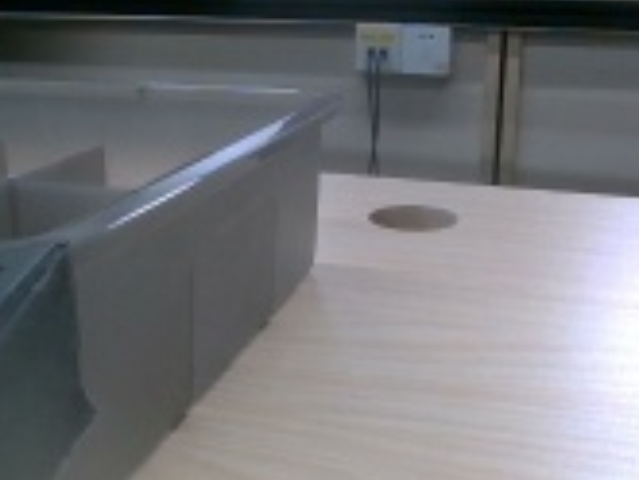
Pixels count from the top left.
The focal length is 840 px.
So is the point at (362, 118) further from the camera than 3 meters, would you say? nope
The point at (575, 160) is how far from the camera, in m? roughly 1.37 meters
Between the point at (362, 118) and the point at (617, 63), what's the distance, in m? roughly 0.45 meters
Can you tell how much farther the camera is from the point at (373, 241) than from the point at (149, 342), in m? roughly 0.20 meters
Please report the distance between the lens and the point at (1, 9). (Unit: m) roughly 1.44 meters
